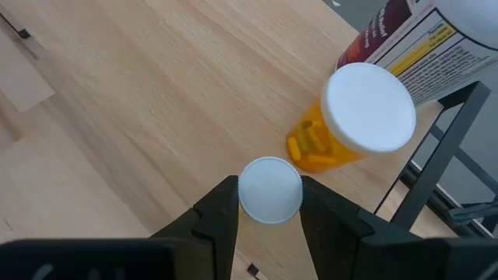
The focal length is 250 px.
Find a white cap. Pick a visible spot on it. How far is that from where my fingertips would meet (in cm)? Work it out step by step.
Where the fingertips would meet: at (271, 184), depth ≈ 10.9 cm
White cap: at (269, 189), depth ≈ 10.1 cm
Ahead = object depth − fingertip depth = 10.1 − 10.9 = -0.8 cm
Right of the fingertips ≈ -0.2 cm
Down from the fingertips ≈ 0.1 cm
Total distance = √(ahead² + right² + down²) = √((-0.8)² + (-0.2)² + 0.1²) = 0.8 cm
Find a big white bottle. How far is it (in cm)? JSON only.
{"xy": [421, 35], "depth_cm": 12.3}
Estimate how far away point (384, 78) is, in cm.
12.1
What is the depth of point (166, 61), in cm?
17.5
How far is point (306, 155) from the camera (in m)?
0.153
